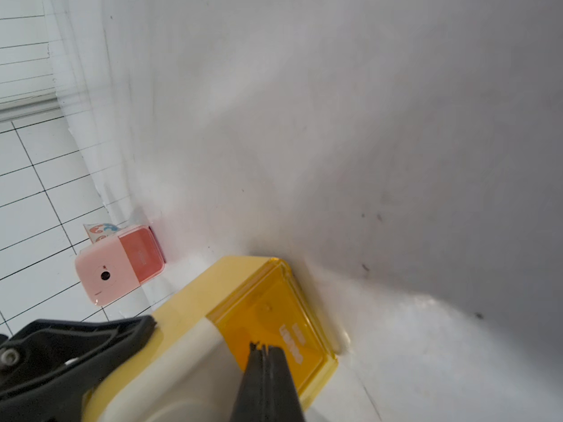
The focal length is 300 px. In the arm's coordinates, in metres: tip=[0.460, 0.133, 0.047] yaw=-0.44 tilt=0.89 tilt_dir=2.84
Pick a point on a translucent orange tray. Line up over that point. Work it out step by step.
Translucent orange tray: at (277, 320)
Where the gripper would land: (333, 311)
Gap right in the image: about -0.011 m
Gap up in the image: about -0.002 m
Image right, in the arm's axes = (cos(yaw), sin(yaw)) = (cos(-0.44), sin(-0.44)) = (0.905, -0.426)
Image up, in the arm's axes = (-sin(yaw), cos(yaw)) = (0.426, 0.905)
Move = gap right * image right + gap up * image up = -0.011 * (0.905, -0.426) + (-0.002) * (0.426, 0.905) = (-0.011, 0.003) m
Target = tip + move = (0.460, 0.133) + (-0.011, 0.003) = (0.449, 0.136) m
Distance to move = sqrt((-0.011)^2 + 0.003^2) = 0.011 m
Lined up before moving (within 0.02 m)? 0.011 < 0.02, so yes
